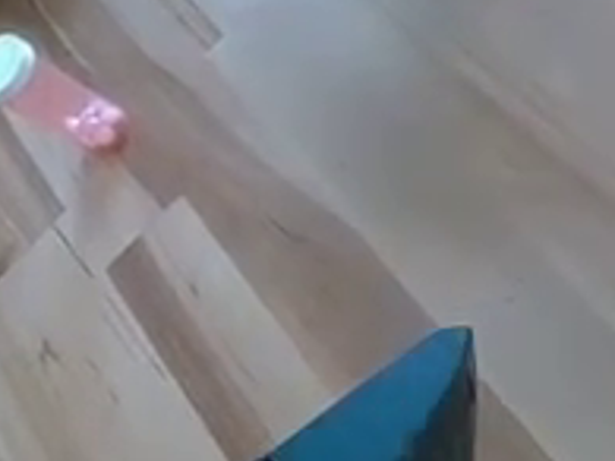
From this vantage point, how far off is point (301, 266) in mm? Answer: 396 millimeters
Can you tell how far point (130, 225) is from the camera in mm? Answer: 450 millimeters
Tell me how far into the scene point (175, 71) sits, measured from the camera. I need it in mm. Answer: 469 millimeters
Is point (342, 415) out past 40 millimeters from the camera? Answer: yes
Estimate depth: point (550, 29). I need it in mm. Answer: 373 millimeters
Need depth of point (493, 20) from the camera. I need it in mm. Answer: 388 millimeters
